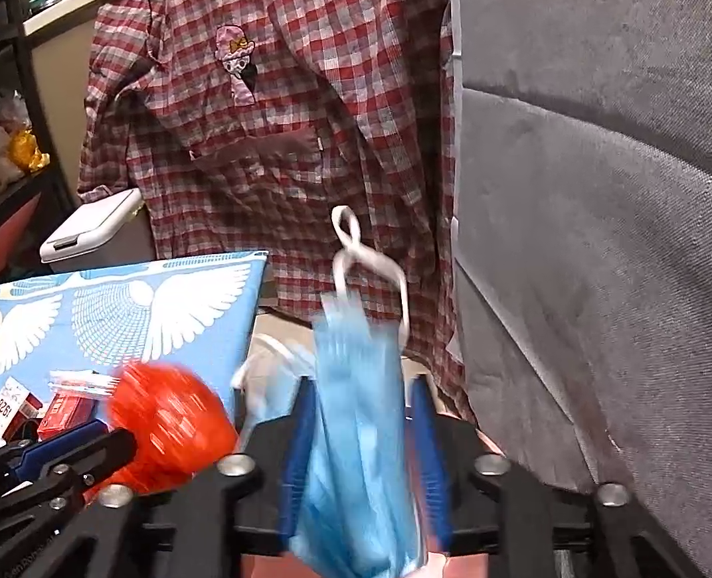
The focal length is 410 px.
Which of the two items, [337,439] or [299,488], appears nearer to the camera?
[299,488]

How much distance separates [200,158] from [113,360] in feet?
1.493

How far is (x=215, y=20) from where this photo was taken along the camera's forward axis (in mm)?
566

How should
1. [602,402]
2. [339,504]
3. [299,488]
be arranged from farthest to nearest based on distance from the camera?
[602,402], [339,504], [299,488]

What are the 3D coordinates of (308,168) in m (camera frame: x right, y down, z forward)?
(-0.076, -0.192, 0.630)

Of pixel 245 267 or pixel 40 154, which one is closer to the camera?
pixel 245 267

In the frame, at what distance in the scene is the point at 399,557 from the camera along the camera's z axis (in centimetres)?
9.4

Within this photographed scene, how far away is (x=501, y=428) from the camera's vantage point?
0.357 m

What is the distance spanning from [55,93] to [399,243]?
2.739 ft

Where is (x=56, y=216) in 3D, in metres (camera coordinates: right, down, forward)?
(-0.733, -0.179, 0.791)

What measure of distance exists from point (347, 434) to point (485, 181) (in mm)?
292

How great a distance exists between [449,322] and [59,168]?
924mm

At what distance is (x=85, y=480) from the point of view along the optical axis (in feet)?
0.394

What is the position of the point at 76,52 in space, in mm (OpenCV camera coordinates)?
(-604, -509, 610)

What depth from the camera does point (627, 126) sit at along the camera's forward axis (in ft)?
0.462

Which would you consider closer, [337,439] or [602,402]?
[337,439]

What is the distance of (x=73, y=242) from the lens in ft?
2.056

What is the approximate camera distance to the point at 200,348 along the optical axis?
39.1cm

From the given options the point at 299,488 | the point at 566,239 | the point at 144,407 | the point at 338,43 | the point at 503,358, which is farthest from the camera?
the point at 338,43

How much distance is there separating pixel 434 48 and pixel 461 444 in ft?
1.499

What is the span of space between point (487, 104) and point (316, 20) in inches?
10.96

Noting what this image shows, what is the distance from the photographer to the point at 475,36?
0.297 meters

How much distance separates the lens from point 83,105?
68.3 cm
